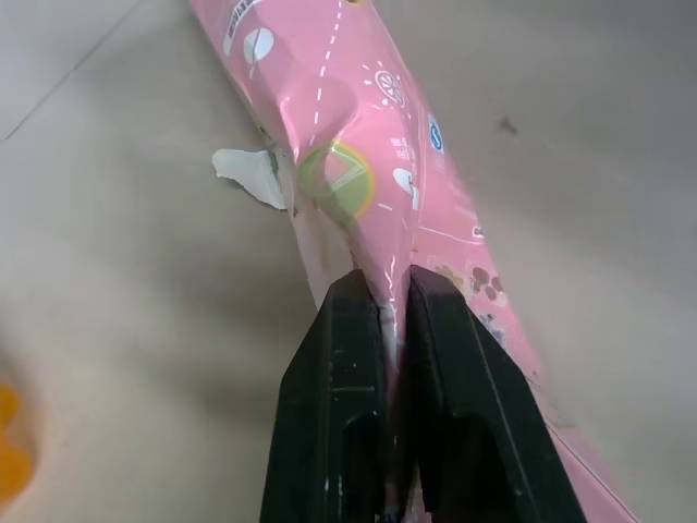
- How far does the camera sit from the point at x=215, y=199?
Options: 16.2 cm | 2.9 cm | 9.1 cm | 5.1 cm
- 16.2 cm
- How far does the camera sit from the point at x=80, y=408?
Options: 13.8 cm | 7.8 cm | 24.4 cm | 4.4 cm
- 13.8 cm
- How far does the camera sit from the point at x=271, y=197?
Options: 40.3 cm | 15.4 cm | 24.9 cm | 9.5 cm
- 15.4 cm
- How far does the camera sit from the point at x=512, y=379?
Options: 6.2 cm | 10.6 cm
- 6.2 cm
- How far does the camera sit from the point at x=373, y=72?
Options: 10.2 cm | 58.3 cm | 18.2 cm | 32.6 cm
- 10.2 cm
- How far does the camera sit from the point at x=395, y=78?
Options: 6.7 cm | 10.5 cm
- 10.5 cm
